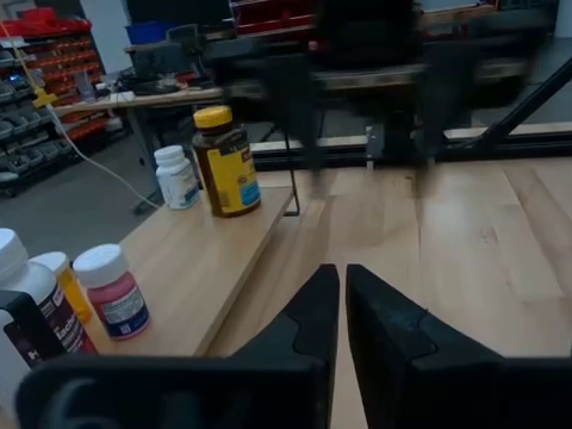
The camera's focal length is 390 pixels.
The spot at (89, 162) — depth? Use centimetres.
411.0cm

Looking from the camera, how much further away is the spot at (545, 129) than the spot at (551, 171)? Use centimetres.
12.4cm

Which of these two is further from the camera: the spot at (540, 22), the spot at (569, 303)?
the spot at (569, 303)

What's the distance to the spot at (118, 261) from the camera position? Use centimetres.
31.8cm

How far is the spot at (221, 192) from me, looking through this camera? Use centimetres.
51.0cm

